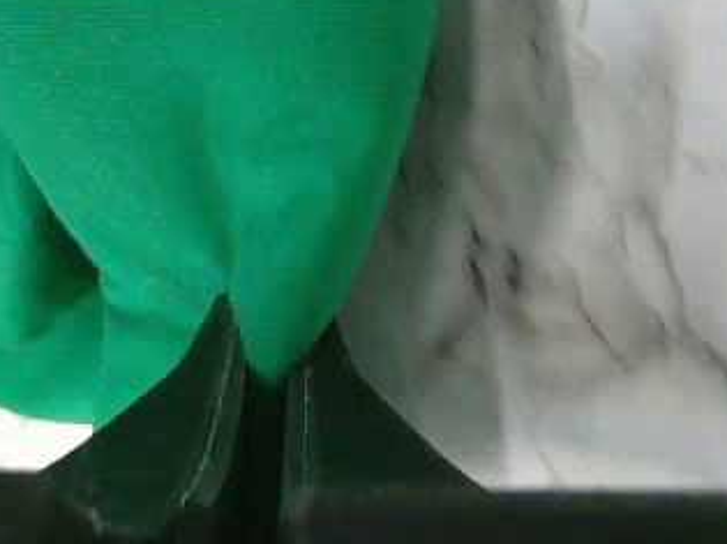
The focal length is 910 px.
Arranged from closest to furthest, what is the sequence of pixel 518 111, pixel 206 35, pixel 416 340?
pixel 206 35, pixel 518 111, pixel 416 340

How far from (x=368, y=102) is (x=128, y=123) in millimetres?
36

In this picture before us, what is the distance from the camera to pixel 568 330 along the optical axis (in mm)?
146

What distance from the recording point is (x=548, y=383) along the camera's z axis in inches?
5.96

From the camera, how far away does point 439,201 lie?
0.149 metres

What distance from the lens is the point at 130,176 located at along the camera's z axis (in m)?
0.128

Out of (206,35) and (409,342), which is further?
(409,342)

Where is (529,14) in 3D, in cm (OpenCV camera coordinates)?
(2.4, -3.7, 13.0)

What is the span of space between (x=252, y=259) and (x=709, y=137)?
6.4 cm

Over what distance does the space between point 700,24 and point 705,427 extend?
0.197 ft

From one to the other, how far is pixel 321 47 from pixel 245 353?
40 millimetres

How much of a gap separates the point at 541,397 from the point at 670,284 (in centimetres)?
3.1

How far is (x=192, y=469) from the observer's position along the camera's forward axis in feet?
0.262

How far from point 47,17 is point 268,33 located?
34mm

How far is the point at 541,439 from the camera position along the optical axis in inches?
6.14

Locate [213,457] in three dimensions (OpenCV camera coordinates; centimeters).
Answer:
(-1.4, 1.7, 8.3)

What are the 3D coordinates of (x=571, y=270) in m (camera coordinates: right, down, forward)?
(0.032, 0.000, 0.141)

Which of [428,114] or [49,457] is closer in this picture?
[428,114]

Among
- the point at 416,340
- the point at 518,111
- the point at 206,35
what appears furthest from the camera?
the point at 416,340

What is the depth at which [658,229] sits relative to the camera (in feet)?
0.432

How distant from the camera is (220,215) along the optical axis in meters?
0.123

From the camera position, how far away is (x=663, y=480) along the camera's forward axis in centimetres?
14.7

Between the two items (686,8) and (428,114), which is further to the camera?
(428,114)
